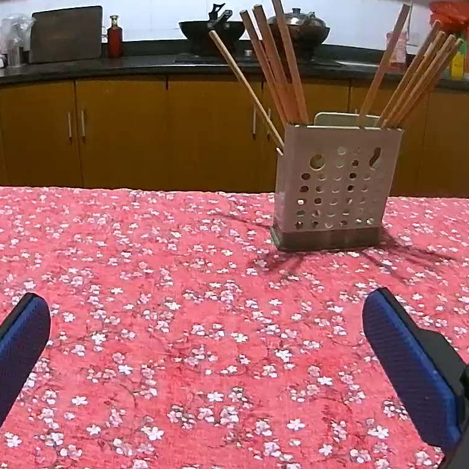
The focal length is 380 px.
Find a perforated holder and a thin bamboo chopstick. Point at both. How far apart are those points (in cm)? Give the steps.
Perforated holder: at (335, 170), depth ≈ 37.9 cm
Thin bamboo chopstick: at (246, 18), depth ≈ 30.6 cm
Offset across the image ≈ 16.4 cm
Depth offset = 37.9 - 30.6 = 7.3 cm
Distance = sqrt(offset across the image^2 + depth offset^2) = sqrt(16.4^2 + 7.3^2) = 18.0 cm
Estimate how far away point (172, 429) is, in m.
0.20
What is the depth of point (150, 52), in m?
1.94
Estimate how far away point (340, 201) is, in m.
0.40
